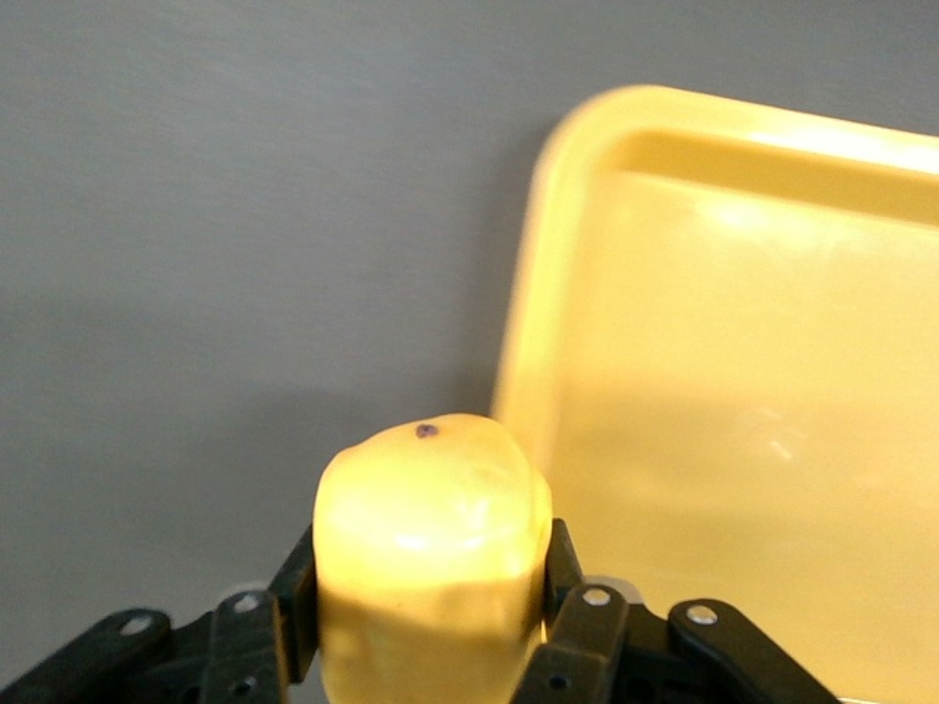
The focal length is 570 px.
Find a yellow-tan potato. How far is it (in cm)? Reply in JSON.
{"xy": [424, 536], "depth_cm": 11.8}
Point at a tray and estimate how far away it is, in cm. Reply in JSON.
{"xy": [734, 368], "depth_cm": 23.4}
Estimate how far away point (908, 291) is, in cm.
23.0
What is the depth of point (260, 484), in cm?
24.6
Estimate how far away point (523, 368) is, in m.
0.209
